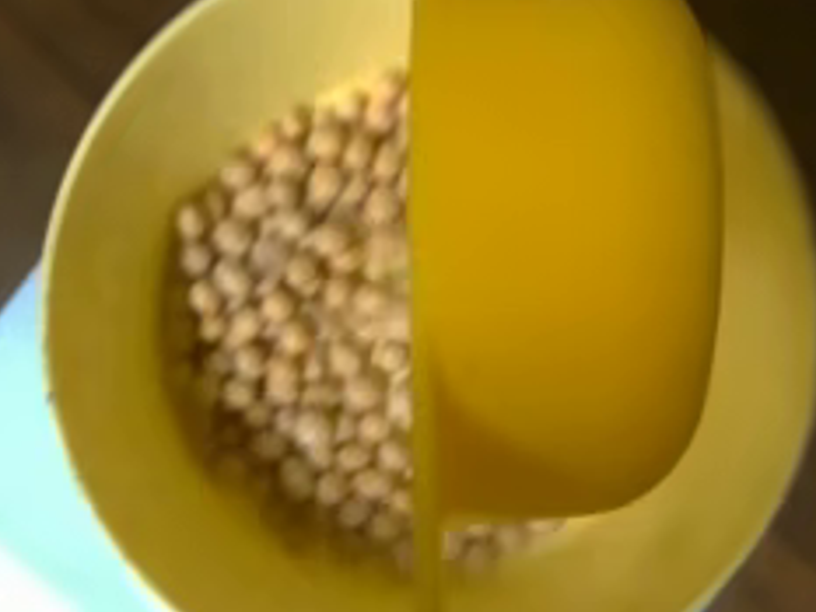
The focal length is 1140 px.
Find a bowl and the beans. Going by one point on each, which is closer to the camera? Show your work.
Bowl: at (761, 358), depth ≈ 18.3 cm
Beans: at (292, 306), depth ≈ 20.7 cm
Depths: 18.3 < 20.7
Answer: bowl
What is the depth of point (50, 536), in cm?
23.5
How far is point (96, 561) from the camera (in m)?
0.236
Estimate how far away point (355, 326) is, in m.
0.212
